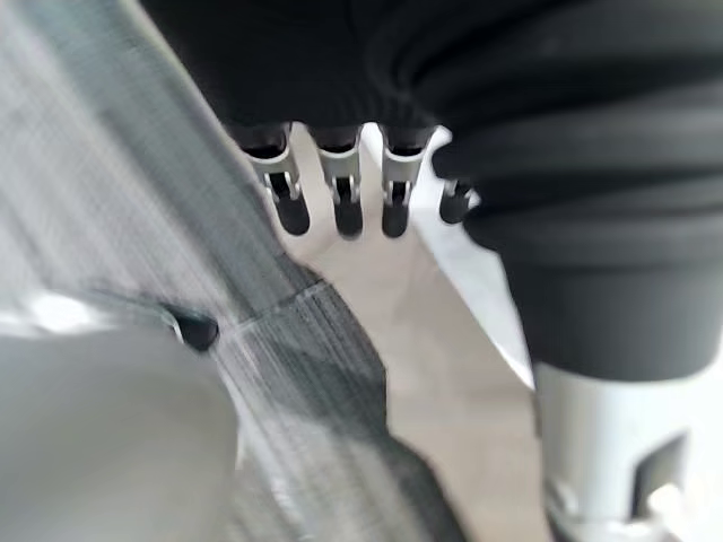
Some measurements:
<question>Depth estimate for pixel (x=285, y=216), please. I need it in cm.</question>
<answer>16.0 cm</answer>
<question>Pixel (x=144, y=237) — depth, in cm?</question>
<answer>54.0 cm</answer>
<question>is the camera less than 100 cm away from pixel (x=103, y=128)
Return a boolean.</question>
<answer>true</answer>
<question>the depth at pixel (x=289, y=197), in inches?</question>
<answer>5.8 in</answer>
